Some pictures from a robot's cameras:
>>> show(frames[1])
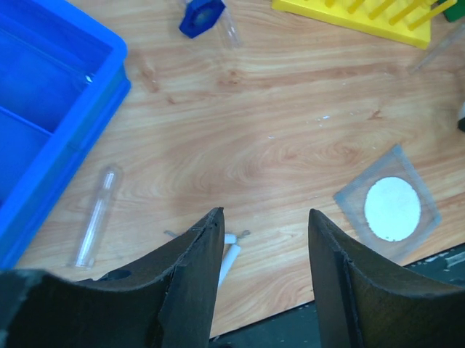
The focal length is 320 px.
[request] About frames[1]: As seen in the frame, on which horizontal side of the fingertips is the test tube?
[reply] left
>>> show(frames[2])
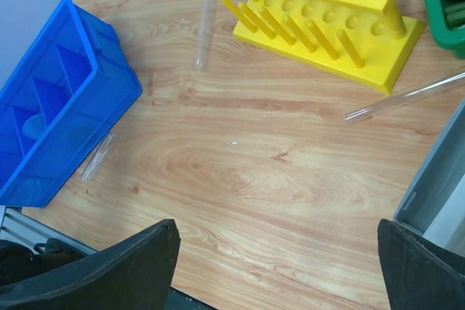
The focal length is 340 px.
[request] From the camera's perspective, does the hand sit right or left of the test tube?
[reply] left
